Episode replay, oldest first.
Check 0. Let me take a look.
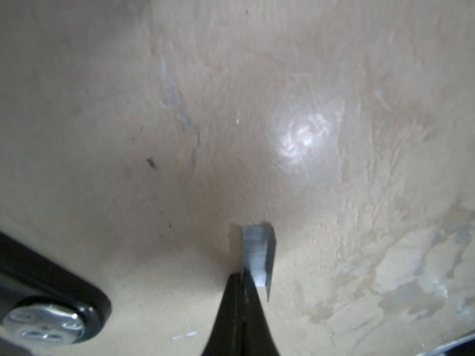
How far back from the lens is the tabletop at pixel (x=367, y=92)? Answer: 59mm
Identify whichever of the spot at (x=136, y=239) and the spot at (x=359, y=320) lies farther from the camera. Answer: the spot at (x=359, y=320)
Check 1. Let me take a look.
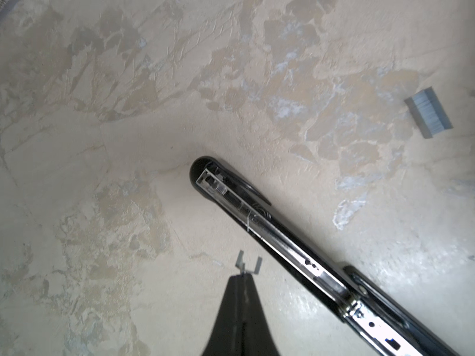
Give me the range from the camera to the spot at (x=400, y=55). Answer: 136mm
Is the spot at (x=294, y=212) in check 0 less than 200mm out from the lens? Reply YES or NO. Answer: YES
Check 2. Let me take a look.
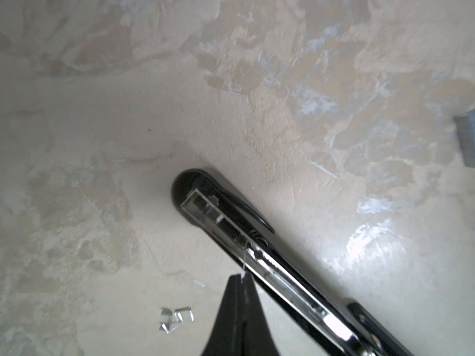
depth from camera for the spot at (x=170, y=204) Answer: 140mm
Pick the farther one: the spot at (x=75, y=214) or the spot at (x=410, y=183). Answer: the spot at (x=75, y=214)
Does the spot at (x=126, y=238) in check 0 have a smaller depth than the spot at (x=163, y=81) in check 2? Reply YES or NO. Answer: YES
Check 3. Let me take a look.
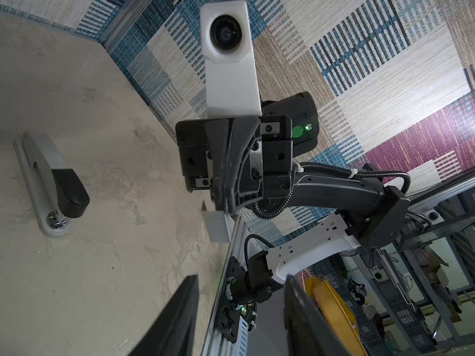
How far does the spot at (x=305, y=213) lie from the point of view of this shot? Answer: 765mm
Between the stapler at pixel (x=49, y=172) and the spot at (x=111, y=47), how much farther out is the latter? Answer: 386mm
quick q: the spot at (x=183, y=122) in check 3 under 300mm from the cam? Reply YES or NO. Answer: YES
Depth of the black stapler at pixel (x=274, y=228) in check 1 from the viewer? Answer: 143mm
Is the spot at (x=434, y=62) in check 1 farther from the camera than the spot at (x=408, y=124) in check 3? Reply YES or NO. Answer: NO
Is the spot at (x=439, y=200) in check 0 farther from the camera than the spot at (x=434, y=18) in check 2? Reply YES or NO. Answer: NO
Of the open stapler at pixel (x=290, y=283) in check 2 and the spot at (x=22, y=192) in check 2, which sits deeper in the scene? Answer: the spot at (x=22, y=192) in check 2
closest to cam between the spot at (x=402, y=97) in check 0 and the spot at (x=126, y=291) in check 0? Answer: the spot at (x=402, y=97) in check 0
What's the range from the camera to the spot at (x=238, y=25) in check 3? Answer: 133mm
